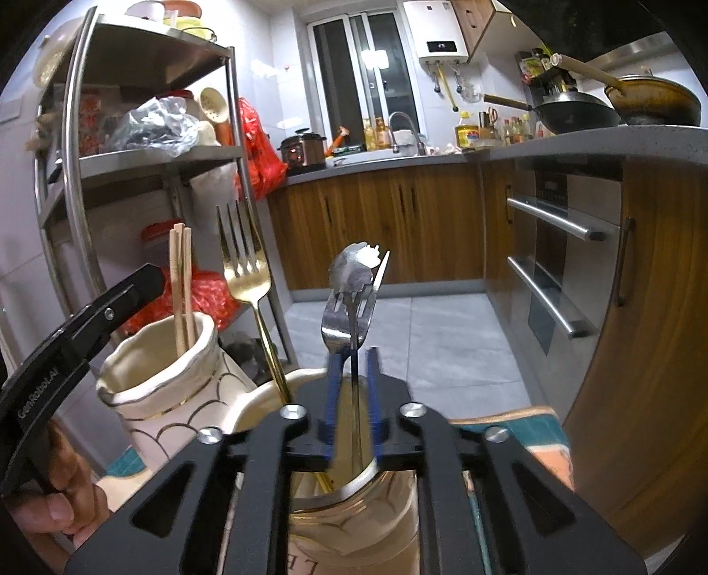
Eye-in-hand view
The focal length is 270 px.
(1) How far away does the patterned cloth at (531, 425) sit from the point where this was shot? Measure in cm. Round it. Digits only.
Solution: 19
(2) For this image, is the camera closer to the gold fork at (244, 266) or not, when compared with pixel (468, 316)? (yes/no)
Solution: yes
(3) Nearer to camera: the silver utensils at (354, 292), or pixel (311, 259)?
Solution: silver utensils at (354, 292)
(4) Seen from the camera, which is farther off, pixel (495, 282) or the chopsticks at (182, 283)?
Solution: pixel (495, 282)
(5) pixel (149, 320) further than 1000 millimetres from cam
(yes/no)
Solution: no
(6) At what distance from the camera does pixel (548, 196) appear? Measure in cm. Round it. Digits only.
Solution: 54
